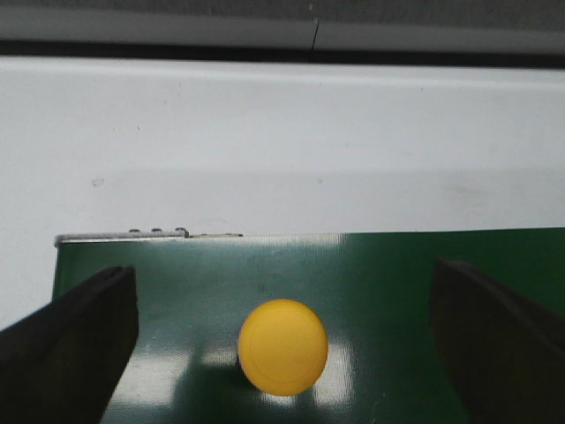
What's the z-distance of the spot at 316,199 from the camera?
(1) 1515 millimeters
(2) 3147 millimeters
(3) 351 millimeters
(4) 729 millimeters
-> 3
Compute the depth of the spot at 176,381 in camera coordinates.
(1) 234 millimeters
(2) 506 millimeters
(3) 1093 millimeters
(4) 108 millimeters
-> 1
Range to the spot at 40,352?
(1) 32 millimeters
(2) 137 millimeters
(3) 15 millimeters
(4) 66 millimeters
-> 4
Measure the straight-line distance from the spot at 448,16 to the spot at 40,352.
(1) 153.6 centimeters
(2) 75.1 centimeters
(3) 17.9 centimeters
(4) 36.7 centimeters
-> 4
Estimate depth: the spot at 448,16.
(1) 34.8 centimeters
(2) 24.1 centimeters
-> 1
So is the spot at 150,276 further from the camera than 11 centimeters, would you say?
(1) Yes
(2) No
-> 1
